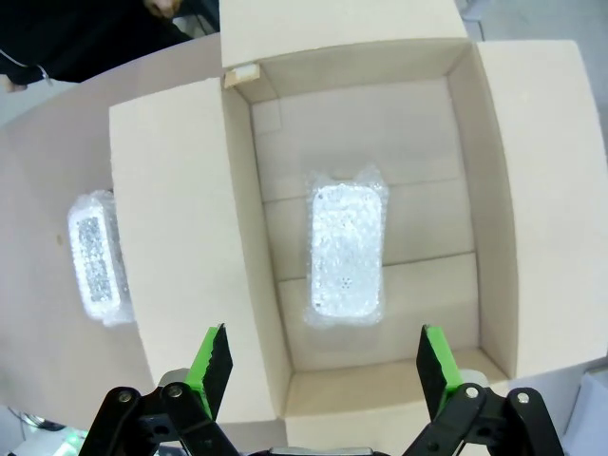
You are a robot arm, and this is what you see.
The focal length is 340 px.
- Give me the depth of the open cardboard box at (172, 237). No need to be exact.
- Approximately 30 centimeters.
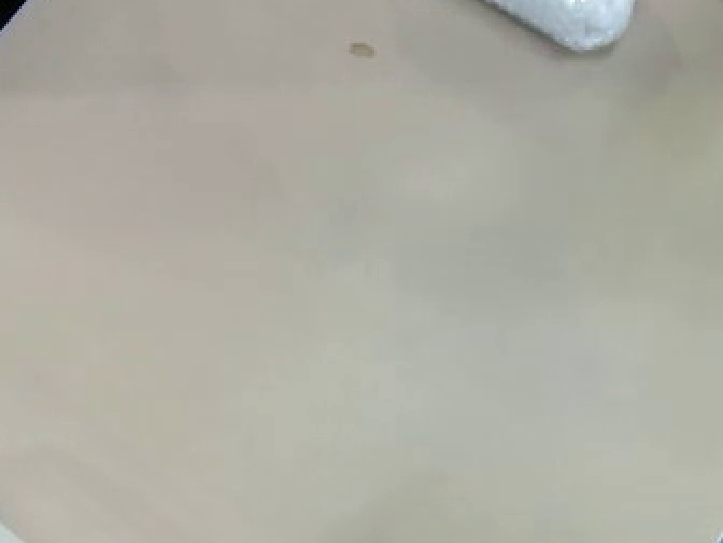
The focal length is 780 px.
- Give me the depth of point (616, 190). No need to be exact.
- Approximately 47 centimeters.
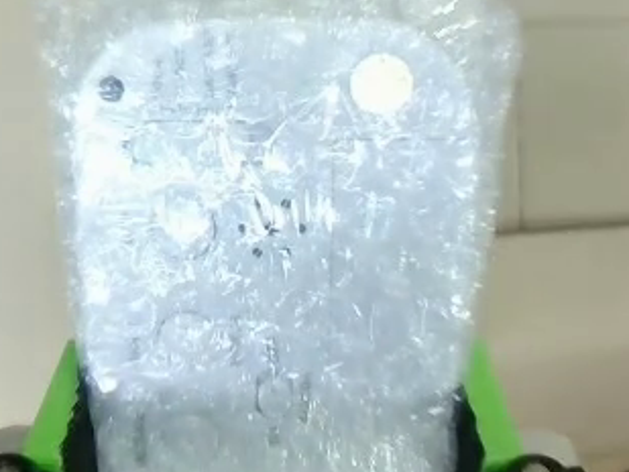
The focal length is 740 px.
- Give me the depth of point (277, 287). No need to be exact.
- Approximately 12 centimeters.
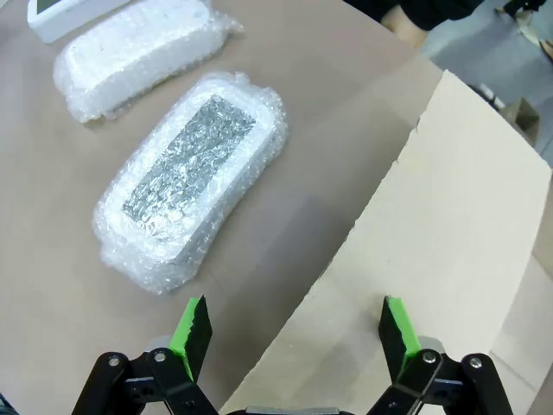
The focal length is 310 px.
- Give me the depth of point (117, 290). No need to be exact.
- Approximately 24 centimeters.
